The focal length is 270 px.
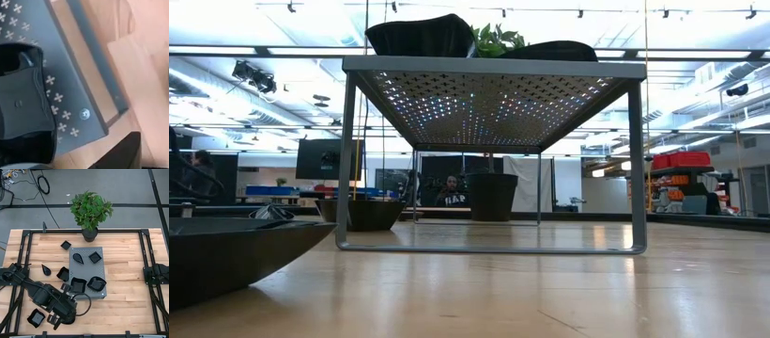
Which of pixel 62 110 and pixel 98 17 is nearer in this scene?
pixel 62 110

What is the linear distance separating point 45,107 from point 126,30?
18.6cm

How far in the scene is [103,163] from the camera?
7.5 centimetres

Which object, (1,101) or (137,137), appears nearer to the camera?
(137,137)

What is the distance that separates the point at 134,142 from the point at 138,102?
0.875 ft

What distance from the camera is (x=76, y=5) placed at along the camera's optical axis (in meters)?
0.368

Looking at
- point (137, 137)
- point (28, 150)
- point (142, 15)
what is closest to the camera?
point (137, 137)

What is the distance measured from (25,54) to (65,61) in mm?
35

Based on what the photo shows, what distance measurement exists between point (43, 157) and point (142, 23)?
0.728 feet

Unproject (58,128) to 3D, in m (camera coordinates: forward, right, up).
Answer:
(0.234, -0.021, -0.037)

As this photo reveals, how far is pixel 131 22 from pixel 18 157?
222 mm

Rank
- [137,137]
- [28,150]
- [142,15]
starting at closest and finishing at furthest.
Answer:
1. [137,137]
2. [28,150]
3. [142,15]

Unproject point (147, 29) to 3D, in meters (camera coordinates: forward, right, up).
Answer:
(0.345, 0.082, 0.073)

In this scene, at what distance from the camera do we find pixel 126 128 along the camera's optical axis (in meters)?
0.357

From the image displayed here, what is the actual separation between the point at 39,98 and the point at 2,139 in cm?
4.6

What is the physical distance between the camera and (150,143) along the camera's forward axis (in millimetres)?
348

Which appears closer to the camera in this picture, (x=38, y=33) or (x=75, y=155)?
(x=38, y=33)

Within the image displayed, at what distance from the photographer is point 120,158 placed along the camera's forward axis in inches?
3.06

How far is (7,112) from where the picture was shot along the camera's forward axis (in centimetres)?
22.0

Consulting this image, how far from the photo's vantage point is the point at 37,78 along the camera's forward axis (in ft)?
0.701

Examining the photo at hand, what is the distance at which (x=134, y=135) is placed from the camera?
0.317 feet

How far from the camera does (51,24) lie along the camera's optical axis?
0.233 meters

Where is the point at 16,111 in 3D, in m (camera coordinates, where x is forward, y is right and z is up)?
(0.218, -0.050, -0.021)
